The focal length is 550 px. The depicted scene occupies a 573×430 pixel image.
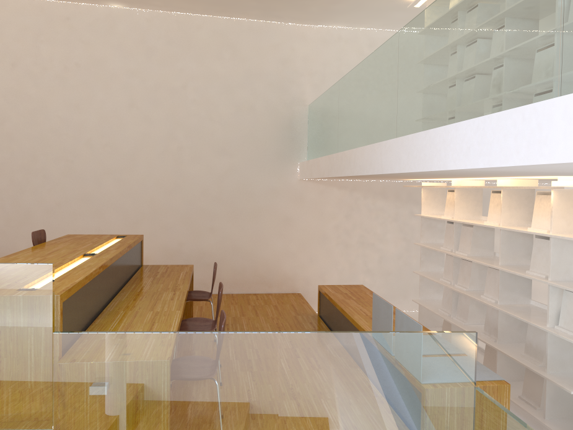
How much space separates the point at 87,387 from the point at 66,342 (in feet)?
0.75

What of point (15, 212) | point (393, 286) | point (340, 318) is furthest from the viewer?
point (393, 286)

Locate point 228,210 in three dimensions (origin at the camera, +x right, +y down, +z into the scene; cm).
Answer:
(-77, -5, 731)

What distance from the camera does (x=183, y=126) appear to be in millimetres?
7175

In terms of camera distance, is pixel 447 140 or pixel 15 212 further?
pixel 15 212

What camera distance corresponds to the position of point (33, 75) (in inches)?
272

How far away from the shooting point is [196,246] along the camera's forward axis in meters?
7.29

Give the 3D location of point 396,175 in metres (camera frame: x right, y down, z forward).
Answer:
(0.84, -0.30, 4.18)

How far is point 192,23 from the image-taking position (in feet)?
23.4

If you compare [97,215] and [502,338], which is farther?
[97,215]

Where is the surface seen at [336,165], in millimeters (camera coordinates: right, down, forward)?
(467, -470, 5161)

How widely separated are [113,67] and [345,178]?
3415 millimetres

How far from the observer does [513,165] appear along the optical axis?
2.10 m

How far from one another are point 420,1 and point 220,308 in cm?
417

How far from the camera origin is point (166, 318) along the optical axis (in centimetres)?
351

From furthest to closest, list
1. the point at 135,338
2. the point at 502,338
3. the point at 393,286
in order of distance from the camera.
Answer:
the point at 393,286, the point at 502,338, the point at 135,338

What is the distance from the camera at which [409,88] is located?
3530mm

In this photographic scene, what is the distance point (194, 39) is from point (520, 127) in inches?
229

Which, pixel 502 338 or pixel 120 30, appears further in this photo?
pixel 120 30

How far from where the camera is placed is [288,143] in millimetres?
7371

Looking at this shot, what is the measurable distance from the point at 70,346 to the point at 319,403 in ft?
3.92

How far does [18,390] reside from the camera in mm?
2552

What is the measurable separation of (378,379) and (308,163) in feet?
14.1
